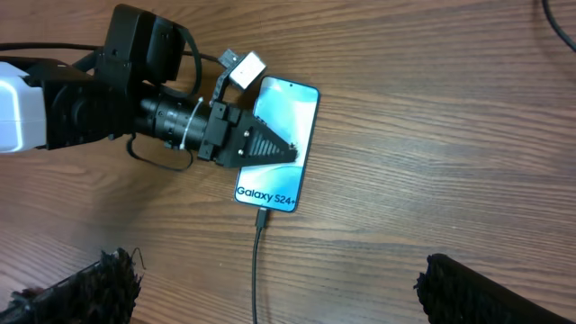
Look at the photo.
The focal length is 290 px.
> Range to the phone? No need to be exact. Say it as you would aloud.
Thirty-six centimetres
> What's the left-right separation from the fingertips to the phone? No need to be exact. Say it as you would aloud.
Two centimetres left
